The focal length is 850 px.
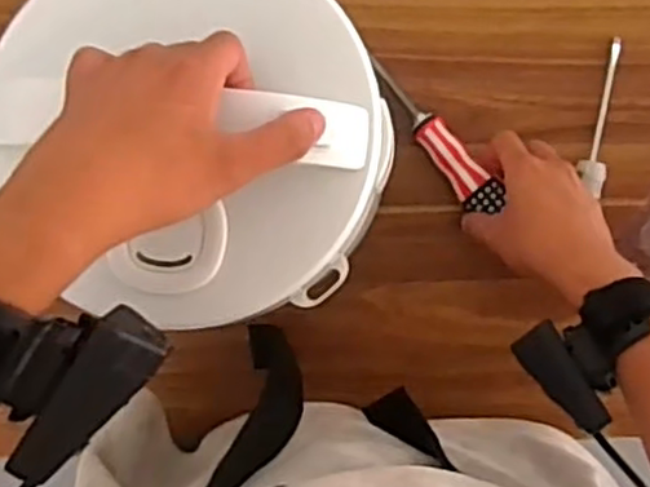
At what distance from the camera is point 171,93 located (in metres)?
0.364

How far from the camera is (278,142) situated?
1.272 feet

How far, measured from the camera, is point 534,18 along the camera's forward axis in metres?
0.628

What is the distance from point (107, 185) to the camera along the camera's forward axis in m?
0.338

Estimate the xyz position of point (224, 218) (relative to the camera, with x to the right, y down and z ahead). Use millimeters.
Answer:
(-47, -14, 440)

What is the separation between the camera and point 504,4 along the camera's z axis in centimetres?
62.8

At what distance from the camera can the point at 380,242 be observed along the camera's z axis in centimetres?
62.6

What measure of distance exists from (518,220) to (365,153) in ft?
0.477

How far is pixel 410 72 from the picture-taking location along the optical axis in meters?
0.634

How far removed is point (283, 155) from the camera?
39.0cm

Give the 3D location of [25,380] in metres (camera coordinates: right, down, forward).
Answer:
(-0.109, 0.050, 0.344)

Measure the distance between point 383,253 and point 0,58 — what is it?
0.942 ft

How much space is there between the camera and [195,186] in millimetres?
365

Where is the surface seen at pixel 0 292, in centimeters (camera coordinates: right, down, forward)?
(-11.2, 1.6, 32.6)

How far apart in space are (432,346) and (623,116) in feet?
0.746
